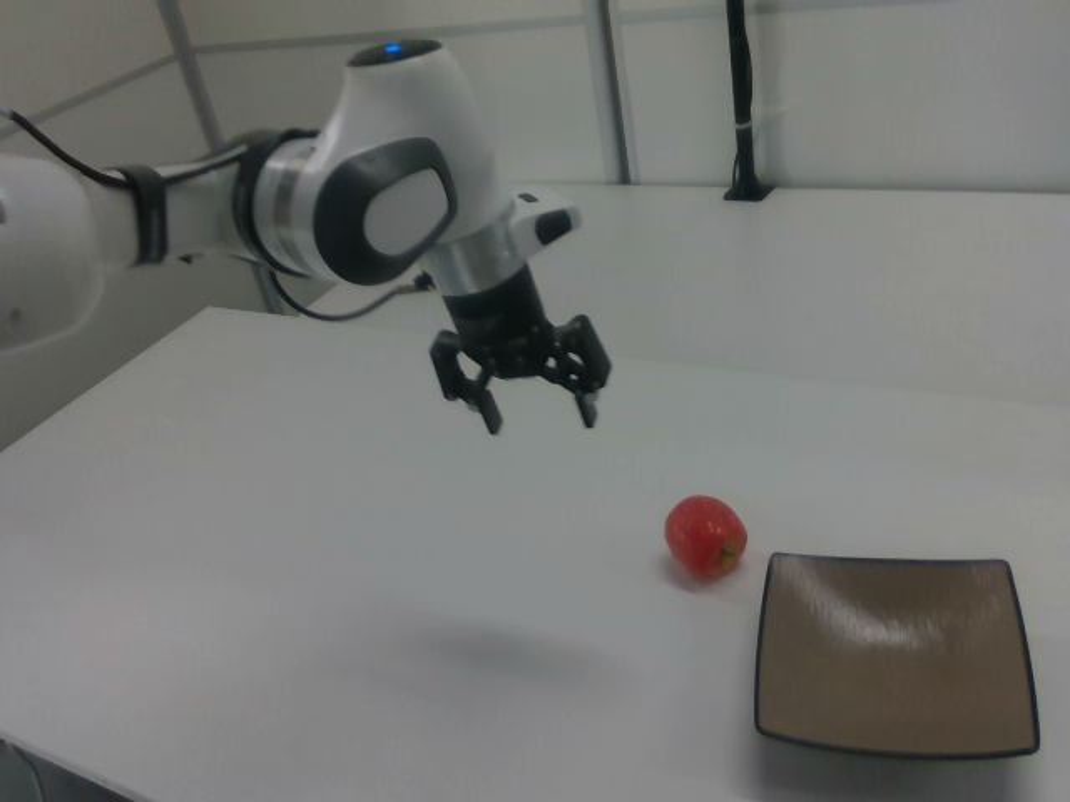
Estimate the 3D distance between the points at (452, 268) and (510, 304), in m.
0.059
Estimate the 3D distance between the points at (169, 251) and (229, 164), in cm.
7.8
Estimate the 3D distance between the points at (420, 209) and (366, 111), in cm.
7.3
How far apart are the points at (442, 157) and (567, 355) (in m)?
0.225
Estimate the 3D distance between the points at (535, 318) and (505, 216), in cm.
9.4
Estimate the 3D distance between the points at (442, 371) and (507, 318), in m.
0.108
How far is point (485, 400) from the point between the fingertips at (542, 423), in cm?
5.5
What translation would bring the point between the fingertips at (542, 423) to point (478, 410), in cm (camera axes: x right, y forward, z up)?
-5.6, -0.5, 1.2
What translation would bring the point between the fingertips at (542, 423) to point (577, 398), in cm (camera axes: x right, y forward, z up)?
2.9, -4.6, 2.2
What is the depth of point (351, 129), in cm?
67.2
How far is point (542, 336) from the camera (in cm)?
82.5
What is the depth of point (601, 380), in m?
0.836
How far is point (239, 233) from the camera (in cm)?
72.5
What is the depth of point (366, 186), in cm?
65.5
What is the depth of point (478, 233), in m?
0.746
